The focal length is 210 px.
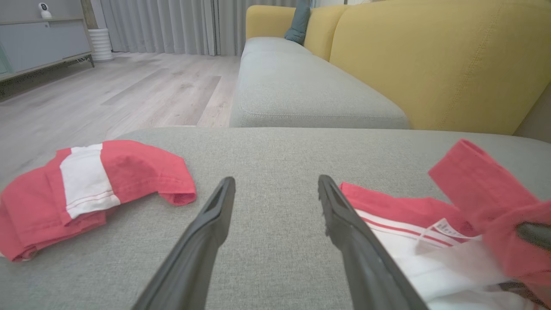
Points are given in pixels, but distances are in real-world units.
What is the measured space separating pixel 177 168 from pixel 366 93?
69.4 centimetres

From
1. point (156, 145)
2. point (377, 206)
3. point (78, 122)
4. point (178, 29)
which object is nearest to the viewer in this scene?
point (377, 206)

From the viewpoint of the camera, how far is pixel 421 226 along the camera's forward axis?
20.6 cm

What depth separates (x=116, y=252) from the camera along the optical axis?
0.625ft

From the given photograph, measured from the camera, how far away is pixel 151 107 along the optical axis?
1.431 metres

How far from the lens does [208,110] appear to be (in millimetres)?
1451

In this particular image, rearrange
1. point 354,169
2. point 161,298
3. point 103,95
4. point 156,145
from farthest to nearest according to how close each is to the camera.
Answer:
point 103,95
point 156,145
point 354,169
point 161,298

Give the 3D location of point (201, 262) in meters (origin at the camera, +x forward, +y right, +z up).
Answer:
(0.068, -0.024, -0.032)

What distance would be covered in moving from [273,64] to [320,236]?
3.180 feet

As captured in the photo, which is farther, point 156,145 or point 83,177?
point 156,145

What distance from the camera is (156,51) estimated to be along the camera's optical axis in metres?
3.256

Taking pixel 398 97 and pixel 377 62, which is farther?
pixel 377 62

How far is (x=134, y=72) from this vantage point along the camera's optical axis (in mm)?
2194

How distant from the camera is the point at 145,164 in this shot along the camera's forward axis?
0.231 metres

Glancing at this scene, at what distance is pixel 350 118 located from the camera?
0.616m

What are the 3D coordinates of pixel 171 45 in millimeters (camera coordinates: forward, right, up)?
(3236, -1635, 1866)

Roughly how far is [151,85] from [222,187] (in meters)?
2.195

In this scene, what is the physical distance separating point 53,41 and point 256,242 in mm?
2808

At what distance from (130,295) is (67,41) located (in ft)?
9.600

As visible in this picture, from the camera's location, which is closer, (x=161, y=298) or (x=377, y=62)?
(x=161, y=298)

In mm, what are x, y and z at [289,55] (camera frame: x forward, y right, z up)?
(1284, 87, 672)

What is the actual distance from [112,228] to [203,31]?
373.7cm

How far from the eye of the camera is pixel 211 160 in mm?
313
